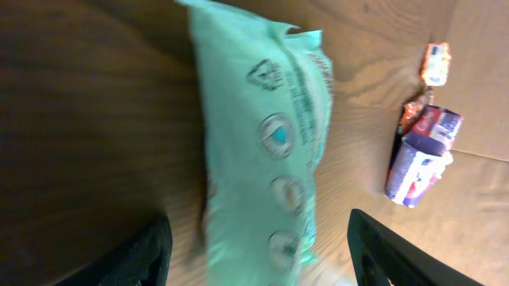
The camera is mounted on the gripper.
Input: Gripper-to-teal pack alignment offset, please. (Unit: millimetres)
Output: Right by 4 millimeters, up by 60 millimeters.
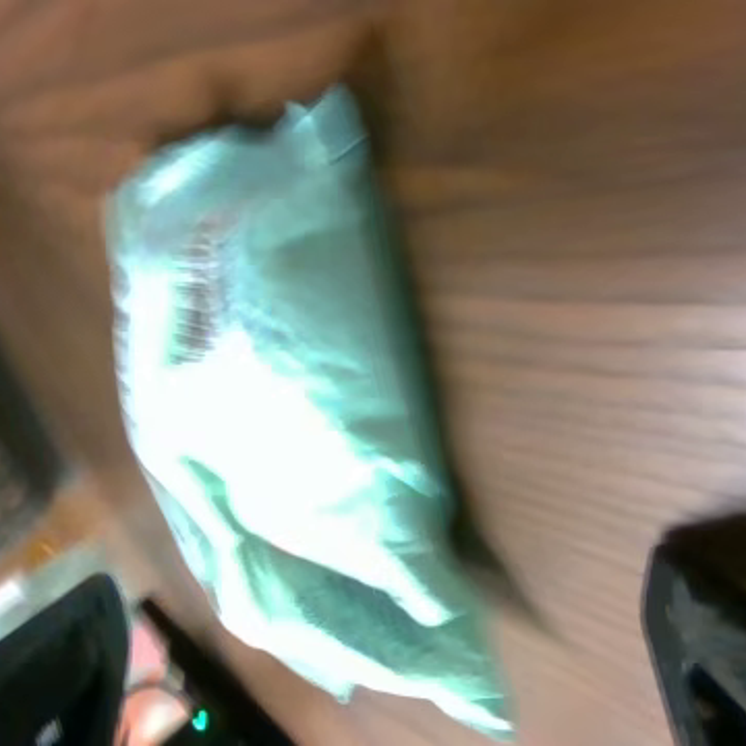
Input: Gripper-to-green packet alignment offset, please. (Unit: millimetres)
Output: Left by 15 millimeters, up by 25 millimeters.
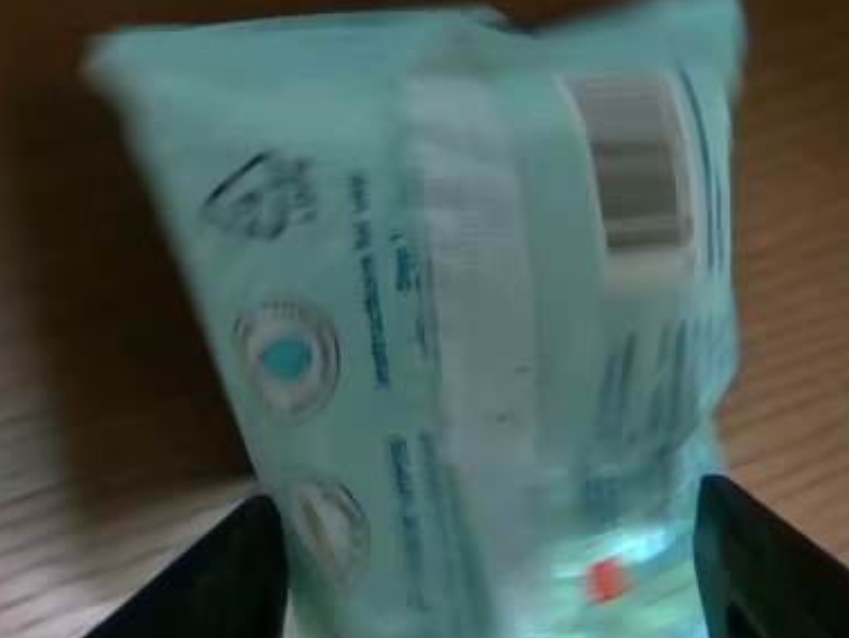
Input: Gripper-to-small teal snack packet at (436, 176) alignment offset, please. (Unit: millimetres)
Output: Left by 4 millimeters, up by 48 millimeters.
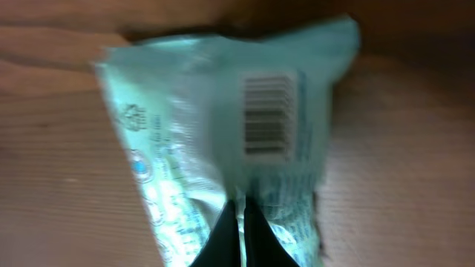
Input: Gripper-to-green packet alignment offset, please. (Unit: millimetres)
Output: Left by 6 millimeters, up by 45 millimeters.
